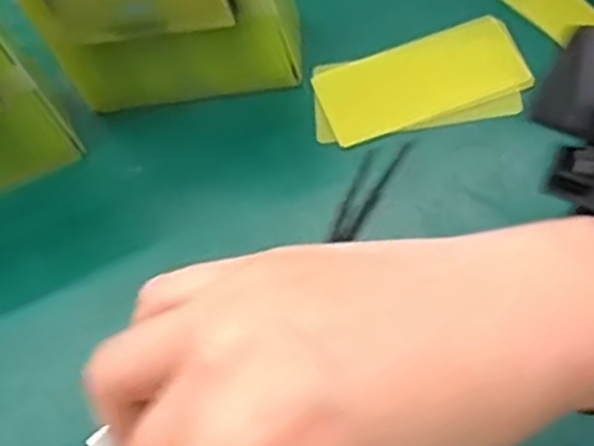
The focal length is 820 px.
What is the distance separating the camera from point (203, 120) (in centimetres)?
59.2

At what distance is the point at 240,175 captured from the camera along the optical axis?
1.844 feet

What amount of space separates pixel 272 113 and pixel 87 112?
128 millimetres

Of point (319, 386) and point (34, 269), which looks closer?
point (319, 386)

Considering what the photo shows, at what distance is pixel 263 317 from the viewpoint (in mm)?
197

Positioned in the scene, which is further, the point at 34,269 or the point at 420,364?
the point at 34,269

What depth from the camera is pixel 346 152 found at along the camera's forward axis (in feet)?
1.78

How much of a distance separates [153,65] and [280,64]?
7.8cm

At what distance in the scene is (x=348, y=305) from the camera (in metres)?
0.20

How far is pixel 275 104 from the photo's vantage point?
1.923 feet

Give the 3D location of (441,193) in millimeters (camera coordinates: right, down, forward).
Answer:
(89, -18, 500)

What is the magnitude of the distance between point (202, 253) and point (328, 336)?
1.169 feet

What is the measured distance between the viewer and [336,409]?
18.3 centimetres

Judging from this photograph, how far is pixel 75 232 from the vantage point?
562 millimetres

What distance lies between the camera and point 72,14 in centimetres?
52.3

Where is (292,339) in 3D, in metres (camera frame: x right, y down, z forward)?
(0.000, 0.027, 0.191)

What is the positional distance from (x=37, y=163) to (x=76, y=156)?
0.077 feet

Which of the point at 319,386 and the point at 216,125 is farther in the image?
the point at 216,125

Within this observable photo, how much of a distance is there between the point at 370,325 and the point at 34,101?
0.41 metres

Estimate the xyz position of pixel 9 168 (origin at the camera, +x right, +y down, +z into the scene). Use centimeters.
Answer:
(-17.2, -3.1, 57.7)

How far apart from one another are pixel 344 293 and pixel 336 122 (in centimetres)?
36.9
